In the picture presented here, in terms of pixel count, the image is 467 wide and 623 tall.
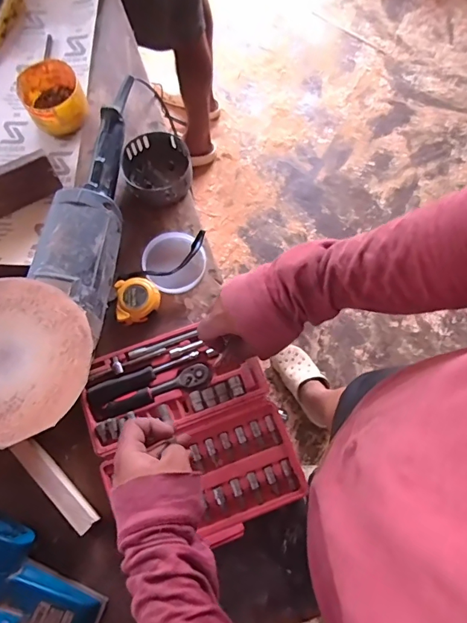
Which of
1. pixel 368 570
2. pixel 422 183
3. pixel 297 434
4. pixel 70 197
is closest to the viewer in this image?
pixel 368 570

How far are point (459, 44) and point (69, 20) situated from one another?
1.630 m

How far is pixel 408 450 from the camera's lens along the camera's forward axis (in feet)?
1.032

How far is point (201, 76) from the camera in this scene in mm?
1282

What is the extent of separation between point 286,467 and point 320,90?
1.578m

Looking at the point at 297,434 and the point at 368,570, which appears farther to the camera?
the point at 297,434

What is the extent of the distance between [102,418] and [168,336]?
0.136 metres

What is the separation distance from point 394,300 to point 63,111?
0.555 m

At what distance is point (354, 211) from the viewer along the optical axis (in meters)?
1.555

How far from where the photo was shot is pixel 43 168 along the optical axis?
632 mm

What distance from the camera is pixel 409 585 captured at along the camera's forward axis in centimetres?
22.9

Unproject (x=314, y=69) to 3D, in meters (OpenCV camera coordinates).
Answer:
(0.314, -0.946, 1.733)

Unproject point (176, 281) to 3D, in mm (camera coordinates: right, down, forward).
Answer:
(-84, -42, 626)

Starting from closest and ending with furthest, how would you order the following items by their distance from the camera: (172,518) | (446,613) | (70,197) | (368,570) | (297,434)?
1. (446,613)
2. (368,570)
3. (172,518)
4. (70,197)
5. (297,434)

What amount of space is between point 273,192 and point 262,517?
126.9cm

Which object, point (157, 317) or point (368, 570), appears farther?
point (157, 317)

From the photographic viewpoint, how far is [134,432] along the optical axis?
0.433 metres

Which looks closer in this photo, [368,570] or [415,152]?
[368,570]

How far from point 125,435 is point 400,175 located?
1500 millimetres

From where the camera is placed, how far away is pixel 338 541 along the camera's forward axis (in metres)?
0.324

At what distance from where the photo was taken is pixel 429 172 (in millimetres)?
1600

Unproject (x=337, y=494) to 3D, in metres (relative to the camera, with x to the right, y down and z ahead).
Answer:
(0.088, 0.155, 0.358)

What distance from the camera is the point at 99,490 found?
54.6cm
